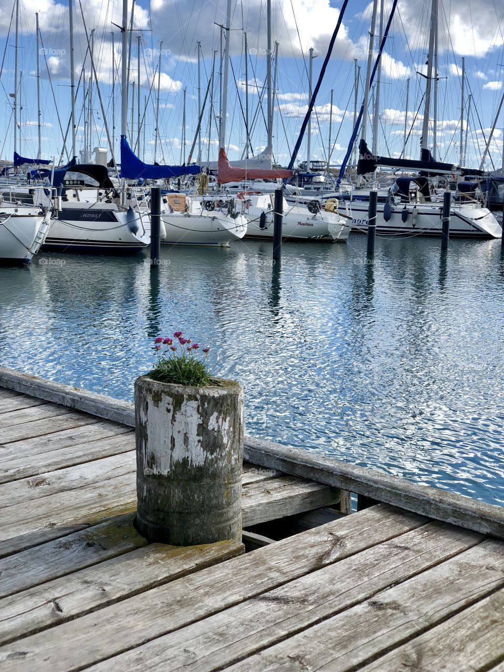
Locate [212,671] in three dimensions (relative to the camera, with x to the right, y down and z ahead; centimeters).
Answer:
(-12, 102, 213)

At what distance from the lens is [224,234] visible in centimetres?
2723

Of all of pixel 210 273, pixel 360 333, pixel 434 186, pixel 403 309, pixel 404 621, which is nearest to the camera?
pixel 404 621

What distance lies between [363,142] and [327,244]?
22.6ft

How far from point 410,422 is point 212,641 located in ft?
18.2

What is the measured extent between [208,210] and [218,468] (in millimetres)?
26045

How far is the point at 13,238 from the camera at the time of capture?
1997 centimetres

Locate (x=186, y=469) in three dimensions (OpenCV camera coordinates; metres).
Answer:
(-0.27, 0.55, 2.88)

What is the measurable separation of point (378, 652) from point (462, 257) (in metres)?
26.3

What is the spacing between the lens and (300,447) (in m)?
6.82

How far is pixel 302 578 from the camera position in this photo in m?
2.69

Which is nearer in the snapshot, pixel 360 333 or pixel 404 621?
pixel 404 621

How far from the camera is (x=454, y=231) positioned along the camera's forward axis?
35906 mm

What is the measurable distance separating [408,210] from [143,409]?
34302mm

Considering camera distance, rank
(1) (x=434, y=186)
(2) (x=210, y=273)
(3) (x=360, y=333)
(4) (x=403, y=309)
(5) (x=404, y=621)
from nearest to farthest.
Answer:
1. (5) (x=404, y=621)
2. (3) (x=360, y=333)
3. (4) (x=403, y=309)
4. (2) (x=210, y=273)
5. (1) (x=434, y=186)

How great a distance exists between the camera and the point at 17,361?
9.97 metres

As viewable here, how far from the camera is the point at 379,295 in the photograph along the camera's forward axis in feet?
56.2

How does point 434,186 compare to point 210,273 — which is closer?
point 210,273

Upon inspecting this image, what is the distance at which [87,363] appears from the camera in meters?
9.88

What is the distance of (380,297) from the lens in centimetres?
1678

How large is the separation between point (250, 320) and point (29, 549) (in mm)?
10709

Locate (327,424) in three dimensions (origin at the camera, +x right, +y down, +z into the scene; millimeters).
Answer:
(801, 941, 7469)

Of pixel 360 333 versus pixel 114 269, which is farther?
pixel 114 269
